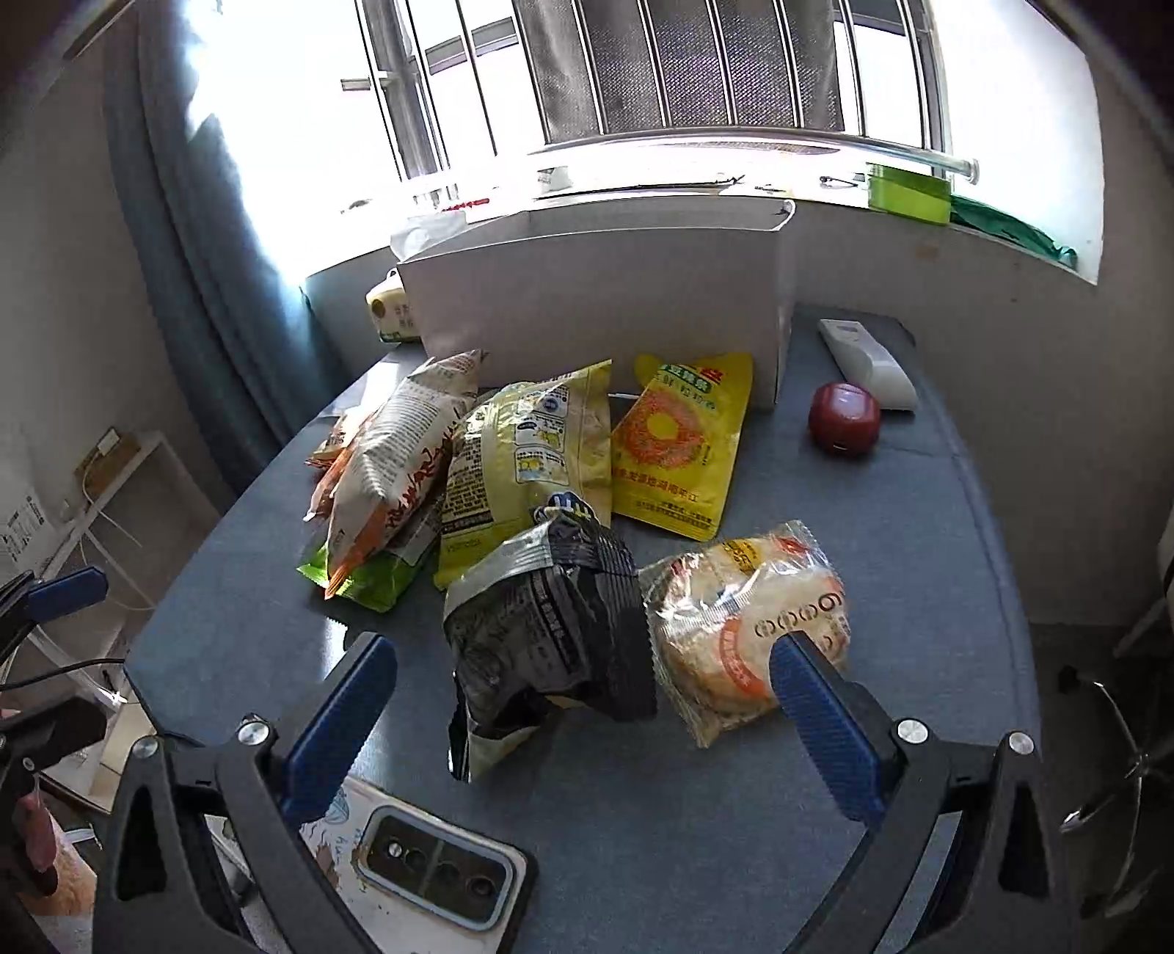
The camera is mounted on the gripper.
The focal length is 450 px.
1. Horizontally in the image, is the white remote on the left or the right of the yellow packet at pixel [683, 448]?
right
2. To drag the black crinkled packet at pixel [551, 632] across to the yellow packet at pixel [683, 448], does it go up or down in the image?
up
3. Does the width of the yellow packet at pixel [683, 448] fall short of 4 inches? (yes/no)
yes
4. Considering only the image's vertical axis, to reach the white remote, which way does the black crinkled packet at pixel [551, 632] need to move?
up
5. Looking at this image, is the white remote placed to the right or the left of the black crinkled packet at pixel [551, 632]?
right
